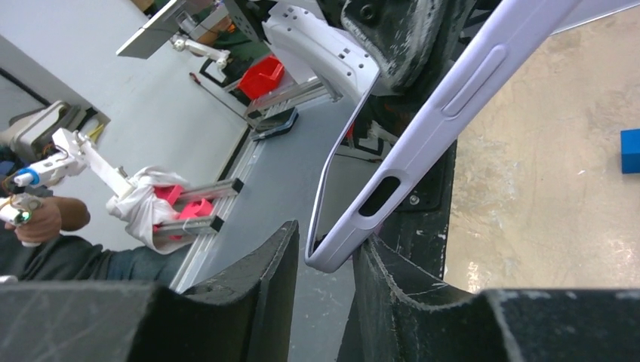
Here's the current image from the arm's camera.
[request] Please tell me the depth of the spot at pixel (380, 250) as seen from the camera. I need it in mm.
[reply] about 101 millimeters
[request] Estimate depth: the spot at pixel (261, 281). I need it in mm.
[reply] about 78 millimeters
[request] The spot at pixel (595, 182) — depth, in mm?
[reply] about 345 millimeters
[request] Estimate how far from the lens the spot at pixel (484, 174) is. I need it in mm.
[reply] about 432 millimeters
